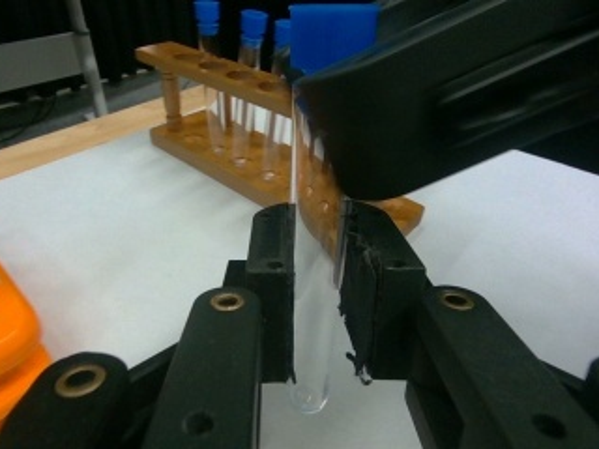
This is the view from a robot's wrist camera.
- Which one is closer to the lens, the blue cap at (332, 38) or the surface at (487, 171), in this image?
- Of the blue cap at (332, 38) and the surface at (487, 171), the shallower in depth is the blue cap at (332, 38).
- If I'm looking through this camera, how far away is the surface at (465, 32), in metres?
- Along the camera's viewing axis, the surface at (465, 32) is 0.060 metres out.
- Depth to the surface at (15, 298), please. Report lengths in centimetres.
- The range from the camera to the surface at (15, 298) is 16.4 centimetres.
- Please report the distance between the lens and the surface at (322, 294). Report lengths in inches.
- Along the camera's viewing axis, the surface at (322, 294) is 3.4 inches out.
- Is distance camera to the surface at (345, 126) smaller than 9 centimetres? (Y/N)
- Y
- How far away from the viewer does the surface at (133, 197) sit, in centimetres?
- The surface at (133, 197) has a depth from the camera of 30.5 centimetres.
